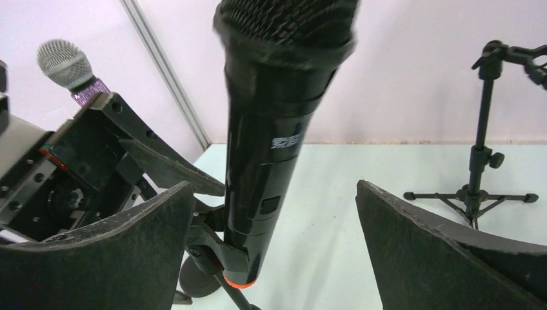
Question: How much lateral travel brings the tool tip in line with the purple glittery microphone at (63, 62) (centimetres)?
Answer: left 24.7

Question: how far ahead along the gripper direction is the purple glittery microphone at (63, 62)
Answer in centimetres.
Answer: 20.4

